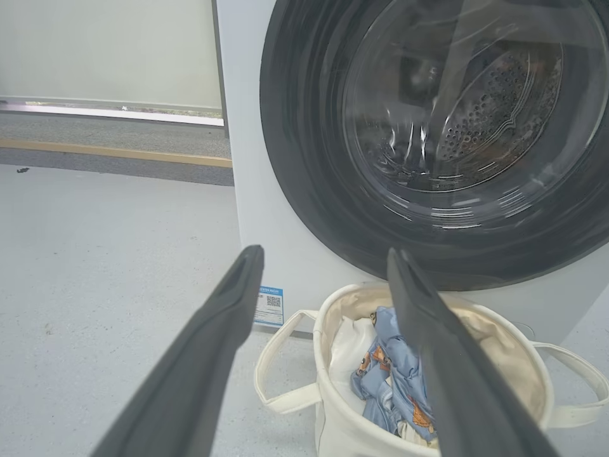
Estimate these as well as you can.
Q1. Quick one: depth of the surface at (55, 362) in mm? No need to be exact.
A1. 641 mm.

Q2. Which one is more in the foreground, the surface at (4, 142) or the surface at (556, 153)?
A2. The surface at (556, 153).

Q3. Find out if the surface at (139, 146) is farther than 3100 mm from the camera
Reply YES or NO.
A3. NO.

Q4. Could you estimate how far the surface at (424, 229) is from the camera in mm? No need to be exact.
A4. 449 mm.

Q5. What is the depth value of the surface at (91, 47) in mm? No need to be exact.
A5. 1349 mm.

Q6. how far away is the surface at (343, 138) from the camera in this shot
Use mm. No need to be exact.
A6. 428 mm.

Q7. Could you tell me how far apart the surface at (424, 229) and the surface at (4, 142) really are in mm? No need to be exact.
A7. 1718 mm.

